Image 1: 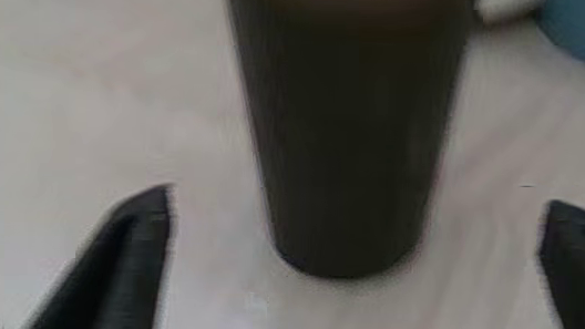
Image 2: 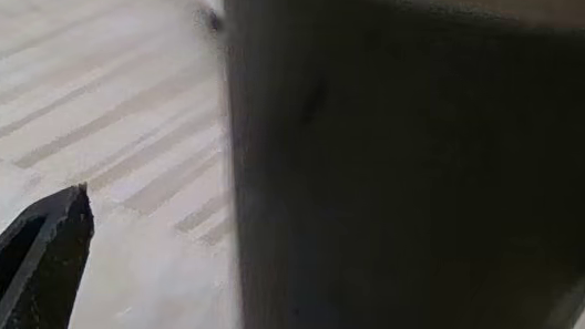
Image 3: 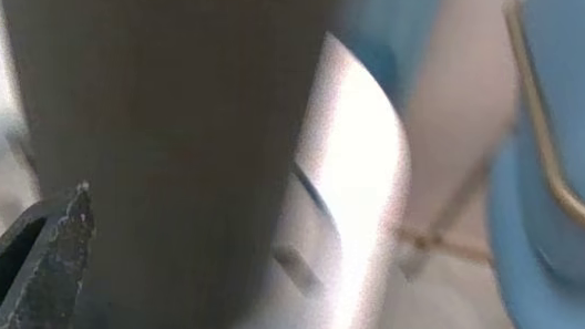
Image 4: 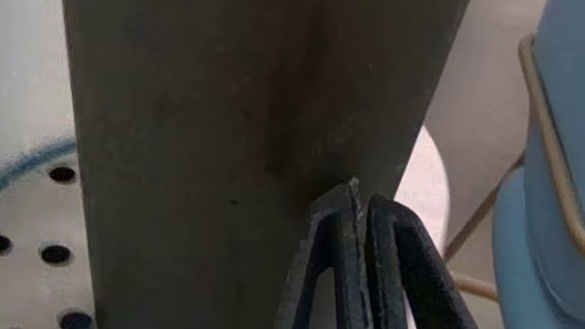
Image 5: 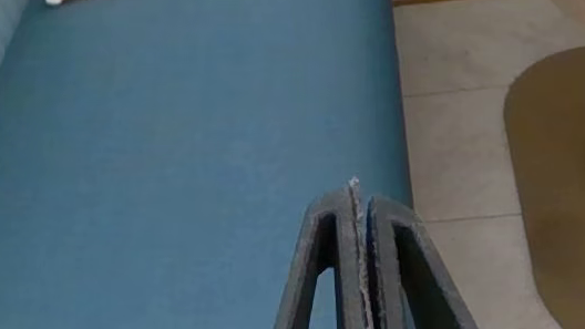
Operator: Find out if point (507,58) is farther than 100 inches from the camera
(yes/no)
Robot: No
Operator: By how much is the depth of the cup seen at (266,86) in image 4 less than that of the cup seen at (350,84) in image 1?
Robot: 3.8 inches
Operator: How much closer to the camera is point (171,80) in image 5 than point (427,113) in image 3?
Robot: 17.2 inches
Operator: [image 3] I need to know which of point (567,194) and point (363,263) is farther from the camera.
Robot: Point (567,194)
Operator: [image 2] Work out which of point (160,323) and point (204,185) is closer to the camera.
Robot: Point (160,323)
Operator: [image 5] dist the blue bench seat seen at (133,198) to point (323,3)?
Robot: 13.9 inches
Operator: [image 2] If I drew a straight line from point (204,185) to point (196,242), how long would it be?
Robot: 1.3 inches
